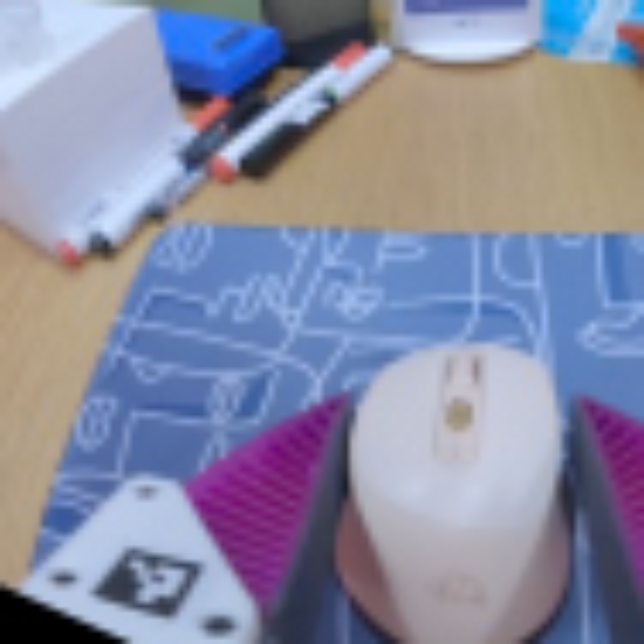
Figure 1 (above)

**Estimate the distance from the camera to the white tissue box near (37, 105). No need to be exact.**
Somewhere near 10 inches.

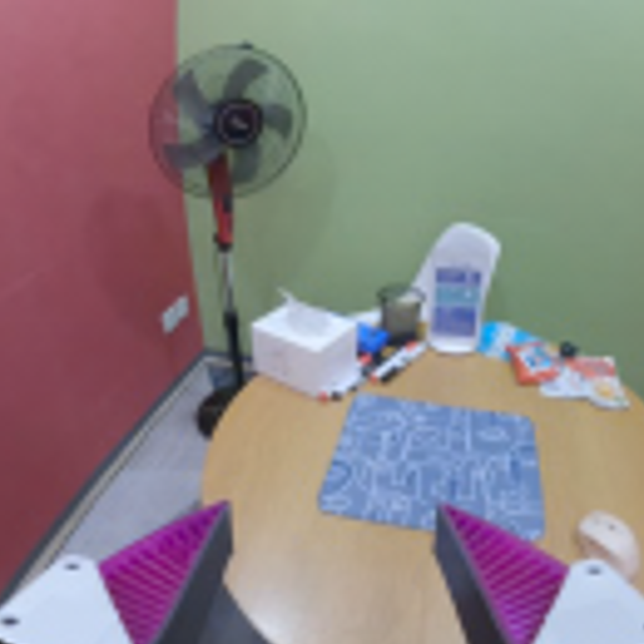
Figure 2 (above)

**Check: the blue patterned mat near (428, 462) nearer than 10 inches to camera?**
no

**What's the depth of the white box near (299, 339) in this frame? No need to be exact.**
27 inches, roughly.

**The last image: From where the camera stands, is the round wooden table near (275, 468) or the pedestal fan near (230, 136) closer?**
It's the round wooden table.

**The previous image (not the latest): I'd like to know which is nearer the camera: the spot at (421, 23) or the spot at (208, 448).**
It looks like the spot at (208, 448) is nearer.

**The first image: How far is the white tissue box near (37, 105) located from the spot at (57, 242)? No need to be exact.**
I get 3 inches.

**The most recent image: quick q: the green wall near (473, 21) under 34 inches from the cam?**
no

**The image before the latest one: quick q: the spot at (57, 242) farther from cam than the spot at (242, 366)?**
yes

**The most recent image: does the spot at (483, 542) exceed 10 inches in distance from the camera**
no

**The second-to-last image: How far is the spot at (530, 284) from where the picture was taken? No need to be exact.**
The camera is 10 inches from the spot at (530, 284).

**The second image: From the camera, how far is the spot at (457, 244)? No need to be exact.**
It's roughly 50 inches from the lens.

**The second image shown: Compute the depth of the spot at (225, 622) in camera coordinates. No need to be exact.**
Approximately 39 inches.

